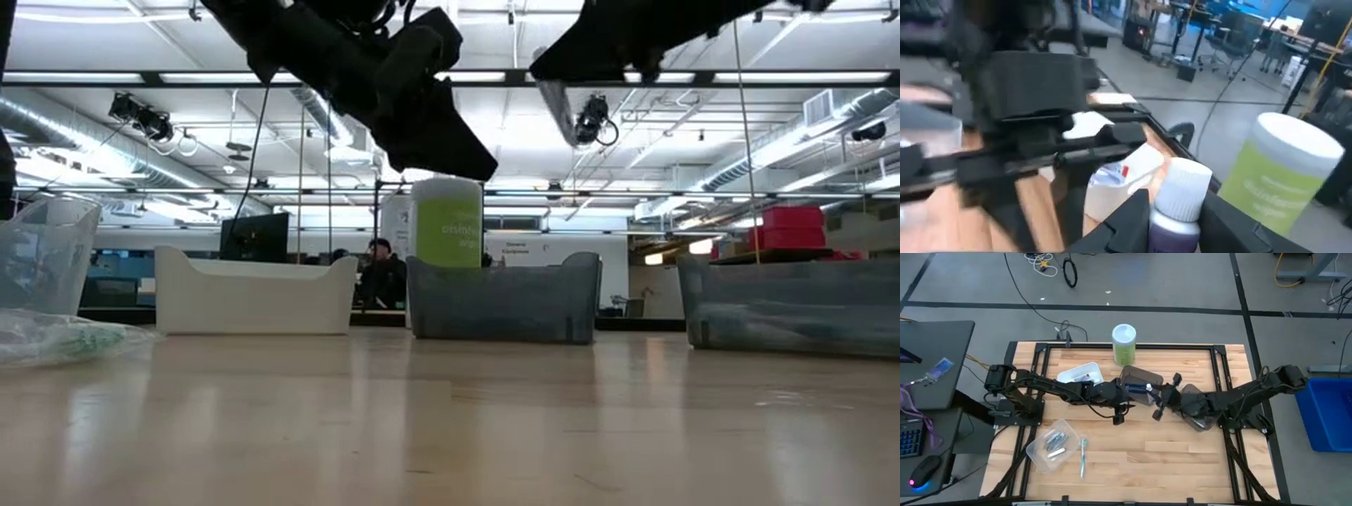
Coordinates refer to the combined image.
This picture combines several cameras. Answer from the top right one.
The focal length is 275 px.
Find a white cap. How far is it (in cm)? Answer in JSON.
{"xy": [1185, 189], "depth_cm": 9.1}
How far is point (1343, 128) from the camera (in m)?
2.231
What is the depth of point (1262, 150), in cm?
32.4
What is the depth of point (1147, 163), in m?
0.466
